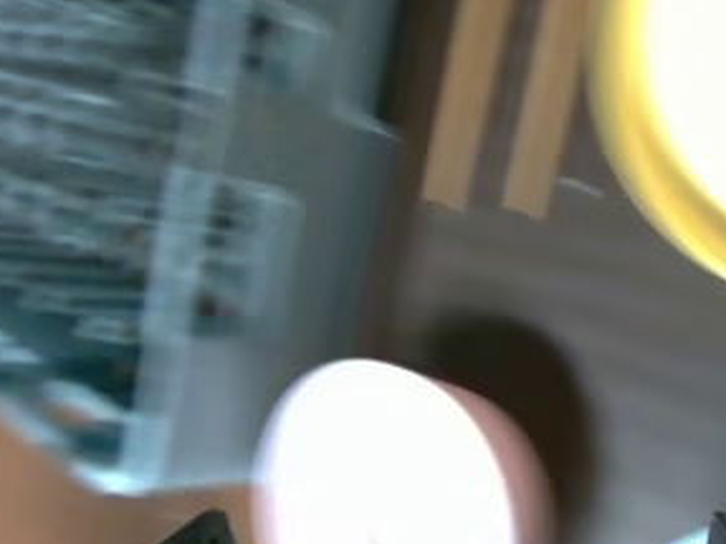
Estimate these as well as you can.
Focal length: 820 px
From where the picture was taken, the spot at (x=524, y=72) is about 325 millimetres away.
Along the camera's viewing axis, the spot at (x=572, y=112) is 309 millimetres out.
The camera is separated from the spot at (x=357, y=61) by 348 millimetres.
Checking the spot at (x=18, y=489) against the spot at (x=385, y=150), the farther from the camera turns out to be the spot at (x=18, y=489).
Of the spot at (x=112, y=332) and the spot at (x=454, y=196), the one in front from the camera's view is the spot at (x=454, y=196).
